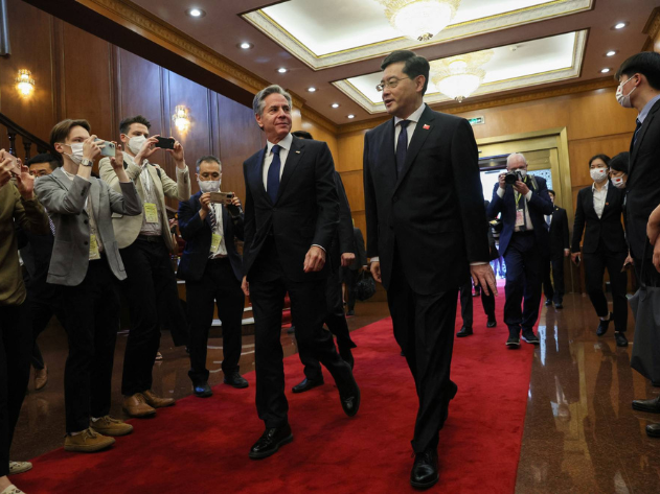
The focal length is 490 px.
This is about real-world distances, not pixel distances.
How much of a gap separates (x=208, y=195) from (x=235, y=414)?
125 cm

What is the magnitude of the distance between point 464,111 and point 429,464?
904cm

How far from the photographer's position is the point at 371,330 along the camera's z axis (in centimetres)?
532

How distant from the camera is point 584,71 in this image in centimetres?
823

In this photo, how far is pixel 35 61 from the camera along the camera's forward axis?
7270 mm

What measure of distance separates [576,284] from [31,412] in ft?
27.4

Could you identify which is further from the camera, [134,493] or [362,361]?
[362,361]

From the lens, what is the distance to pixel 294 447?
2.05 m

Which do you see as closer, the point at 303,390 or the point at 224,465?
the point at 224,465

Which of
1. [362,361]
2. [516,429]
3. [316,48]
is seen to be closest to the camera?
[516,429]

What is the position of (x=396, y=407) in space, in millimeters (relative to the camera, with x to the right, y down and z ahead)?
(340, 817, 2493)

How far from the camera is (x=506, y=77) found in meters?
9.00

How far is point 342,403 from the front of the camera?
2.40 m

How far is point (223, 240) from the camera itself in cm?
316

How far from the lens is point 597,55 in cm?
754

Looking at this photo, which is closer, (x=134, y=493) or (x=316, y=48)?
(x=134, y=493)

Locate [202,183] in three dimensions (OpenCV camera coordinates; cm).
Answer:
(-80, -40, 310)

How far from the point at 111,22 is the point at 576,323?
5.65 meters

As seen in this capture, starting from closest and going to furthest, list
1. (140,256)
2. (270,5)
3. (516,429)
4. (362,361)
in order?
(516,429)
(140,256)
(362,361)
(270,5)

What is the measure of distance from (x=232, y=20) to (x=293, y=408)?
483cm

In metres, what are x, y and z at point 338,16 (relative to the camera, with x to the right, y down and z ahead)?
(0.11, -3.05, 6.51)

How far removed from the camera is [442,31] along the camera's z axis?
260 inches

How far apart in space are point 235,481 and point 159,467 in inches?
15.1
